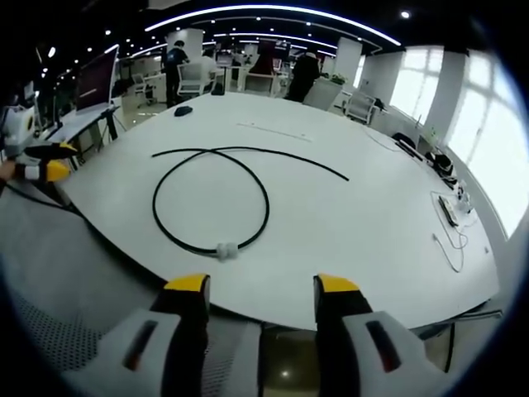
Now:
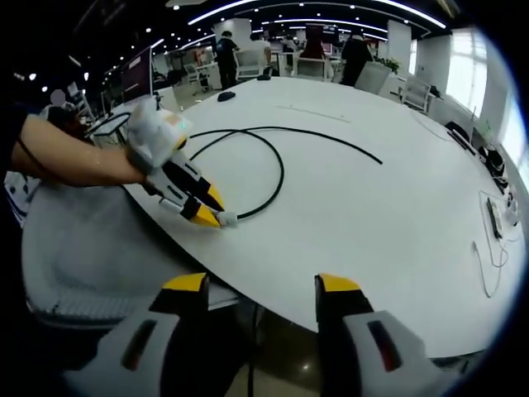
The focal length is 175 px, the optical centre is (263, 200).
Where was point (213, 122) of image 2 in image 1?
[176, 140]
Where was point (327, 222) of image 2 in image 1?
[319, 240]
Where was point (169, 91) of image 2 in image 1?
[119, 101]
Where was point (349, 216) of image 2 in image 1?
[334, 231]
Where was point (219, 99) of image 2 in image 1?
[176, 114]
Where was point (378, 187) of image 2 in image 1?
[350, 202]
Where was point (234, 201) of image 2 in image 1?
[226, 229]
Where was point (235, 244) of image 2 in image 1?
[242, 275]
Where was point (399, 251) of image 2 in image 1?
[379, 253]
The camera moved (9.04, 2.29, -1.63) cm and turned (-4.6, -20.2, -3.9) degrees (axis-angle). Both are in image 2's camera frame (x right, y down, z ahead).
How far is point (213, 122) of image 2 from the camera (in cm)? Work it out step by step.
Match in image 1: (176, 140)
Lens distortion: too large to triangulate
Depth by eye ~ 55.5 cm
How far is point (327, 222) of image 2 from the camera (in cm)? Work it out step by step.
Match in image 1: (319, 240)
Lens distortion: small
With the camera's turn undone = (319, 240) rotated by (4.6, 20.2, 3.9) degrees = (394, 239)
Shift in x = 394 - 327 = 67 px
Pixels from centre = 394 - 263 = 131 px
Depth = (focal length * move right - pixels from centre * move ahead) / shift = (175 * 9.04 - 131 * (-1.63)) / 67 = (1582 - (-213.53)) / 67 = 1795.53 / 67 = 26.8 cm
